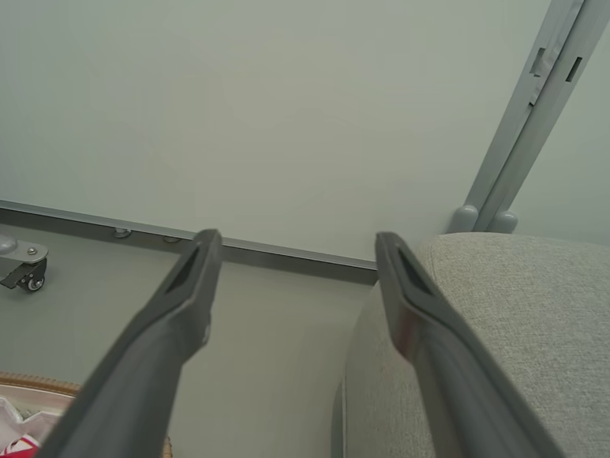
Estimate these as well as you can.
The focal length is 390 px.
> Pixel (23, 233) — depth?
Around 31.3 inches.
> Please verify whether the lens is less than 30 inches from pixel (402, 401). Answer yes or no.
Yes.
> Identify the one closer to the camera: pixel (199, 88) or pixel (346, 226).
Pixel (199, 88).
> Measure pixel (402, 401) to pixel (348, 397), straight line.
Around 6.5 inches.
